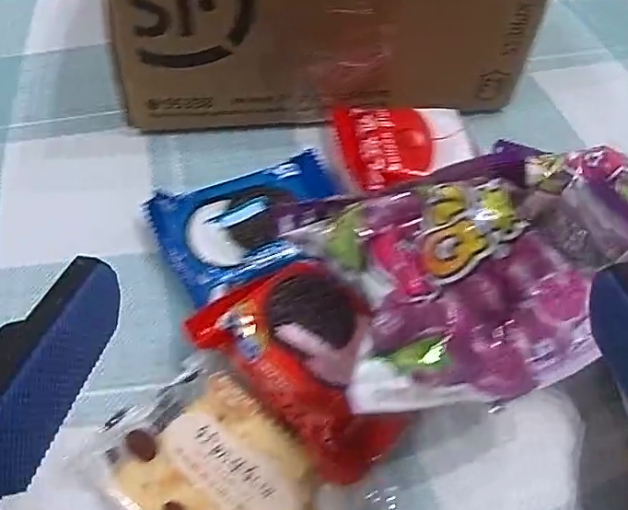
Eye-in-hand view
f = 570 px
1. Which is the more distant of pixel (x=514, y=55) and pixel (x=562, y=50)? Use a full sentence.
Depth comparison of pixel (x=514, y=55) and pixel (x=562, y=50): the farther is pixel (x=562, y=50).
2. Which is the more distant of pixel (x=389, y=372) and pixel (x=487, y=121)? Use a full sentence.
Depth comparison of pixel (x=389, y=372) and pixel (x=487, y=121): the farther is pixel (x=487, y=121).
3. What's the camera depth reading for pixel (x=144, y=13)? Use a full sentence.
Pixel (x=144, y=13) lies at roughly 0.198m from the camera.
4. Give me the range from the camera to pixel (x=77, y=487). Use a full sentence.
Relative to the camera, pixel (x=77, y=487) sits at a depth of 0.172m.
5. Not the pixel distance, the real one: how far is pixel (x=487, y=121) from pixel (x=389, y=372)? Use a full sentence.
The distance from pixel (x=487, y=121) to pixel (x=389, y=372) is 0.185m.
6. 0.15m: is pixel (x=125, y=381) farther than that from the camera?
yep
